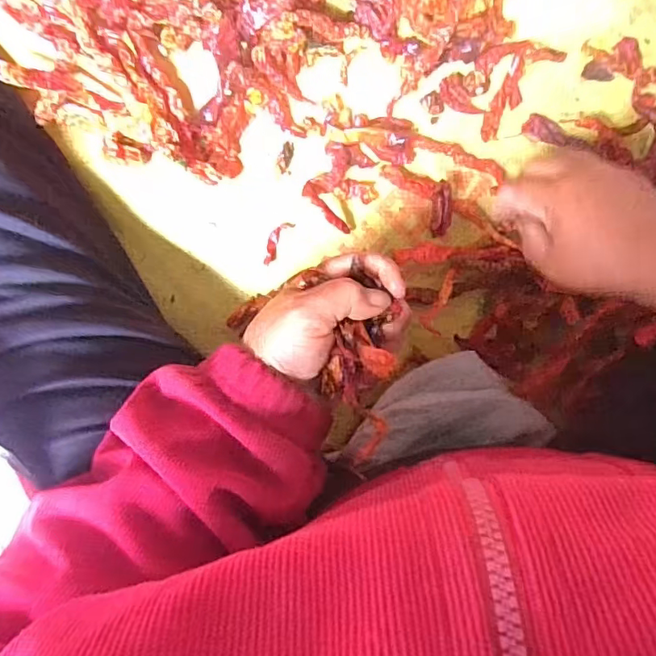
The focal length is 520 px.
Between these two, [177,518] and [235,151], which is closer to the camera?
[177,518]

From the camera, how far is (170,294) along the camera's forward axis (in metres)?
0.39

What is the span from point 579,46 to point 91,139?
0.36 metres

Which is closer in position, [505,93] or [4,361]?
[4,361]

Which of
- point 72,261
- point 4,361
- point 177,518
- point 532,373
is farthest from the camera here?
point 532,373

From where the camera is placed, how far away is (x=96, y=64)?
1.126ft

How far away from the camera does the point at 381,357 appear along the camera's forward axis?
26.0 centimetres

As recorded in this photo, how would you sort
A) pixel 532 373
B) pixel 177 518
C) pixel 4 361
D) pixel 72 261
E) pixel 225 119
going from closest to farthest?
pixel 177 518
pixel 4 361
pixel 72 261
pixel 225 119
pixel 532 373

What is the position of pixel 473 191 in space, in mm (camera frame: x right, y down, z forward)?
(108, -101, 389)

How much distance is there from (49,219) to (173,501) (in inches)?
7.69

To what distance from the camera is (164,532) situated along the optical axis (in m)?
0.23

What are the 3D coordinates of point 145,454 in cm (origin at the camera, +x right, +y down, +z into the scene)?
(-8.6, 6.0, 24.8)

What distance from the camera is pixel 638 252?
0.27 meters

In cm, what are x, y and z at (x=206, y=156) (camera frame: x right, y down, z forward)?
(-8.7, -12.2, 37.3)

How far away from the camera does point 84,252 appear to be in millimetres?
329

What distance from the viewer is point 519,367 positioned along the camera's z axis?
40.2cm

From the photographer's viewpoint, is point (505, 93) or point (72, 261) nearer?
point (72, 261)

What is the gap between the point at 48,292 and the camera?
31.0 cm

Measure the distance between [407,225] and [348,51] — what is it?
0.419 ft

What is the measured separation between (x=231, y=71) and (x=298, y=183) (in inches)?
3.36

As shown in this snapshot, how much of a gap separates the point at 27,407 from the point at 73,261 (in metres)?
0.10

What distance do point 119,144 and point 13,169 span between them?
2.82 inches

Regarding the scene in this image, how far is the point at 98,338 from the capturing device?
0.32 metres
